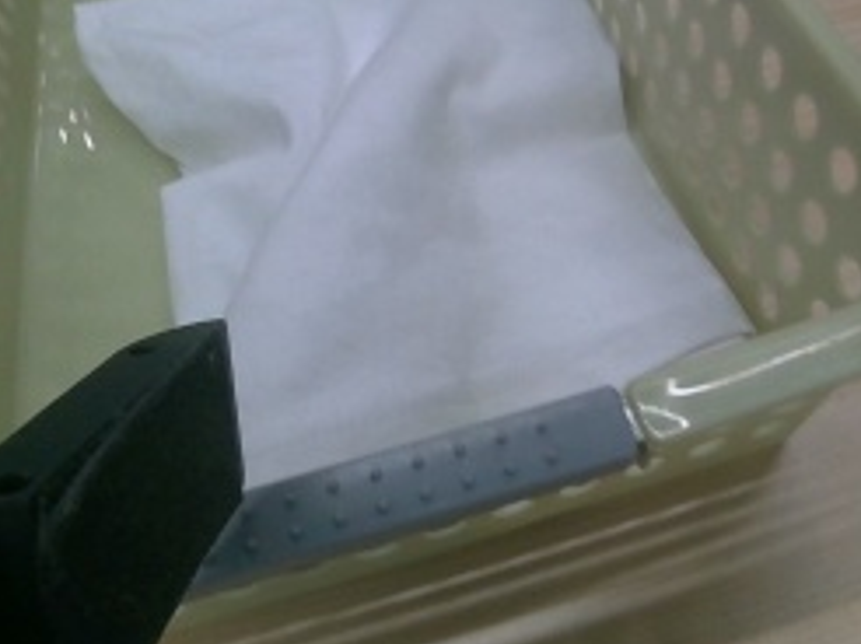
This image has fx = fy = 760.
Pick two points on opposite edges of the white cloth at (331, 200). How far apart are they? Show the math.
Actual span ≈ 13.9 cm
Edge pixels: (168, 260), (619, 97)
Apparent span = √((619 - 168)² + (260 - 97)²) = 480 px
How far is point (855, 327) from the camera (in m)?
0.113
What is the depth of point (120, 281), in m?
0.223
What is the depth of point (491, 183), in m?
0.215
